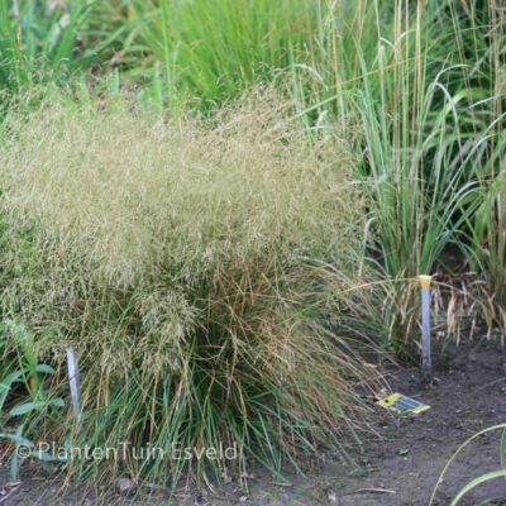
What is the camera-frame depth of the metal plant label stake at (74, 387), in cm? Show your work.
Edge pixels: (70, 346), (77, 418)
Real size across the line of sight ≈ 21.6 cm
Apparent size = sqrt((77 - 70)^2 + (418 - 346)^2) = 72 px
Focal length ≈ 970 px
Distance = focal length * real size / apparent size = 970 * 21.6 / 72 = 291.0 cm
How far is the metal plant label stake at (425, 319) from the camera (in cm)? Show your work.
Edge pixels: (425, 275), (424, 375)
Real size across the line of sight ≈ 35.2 cm
Apparent size = sqrt((425 - 424)^2 + (375 - 275)^2) = 100 px
Distance = focal length * real size / apparent size = 970 * 35.2 / 100 = 341.4 cm
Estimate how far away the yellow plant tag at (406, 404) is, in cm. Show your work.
Edge pixels: (377, 398), (423, 412)
Real size across the line of sight ≈ 16.6 cm
Apparent size = sqrt((423 - 377)^2 + (412 - 398)^2) = 48 px
Distance = focal length * real size / apparent size = 970 * 16.6 / 48 = 335.5 cm
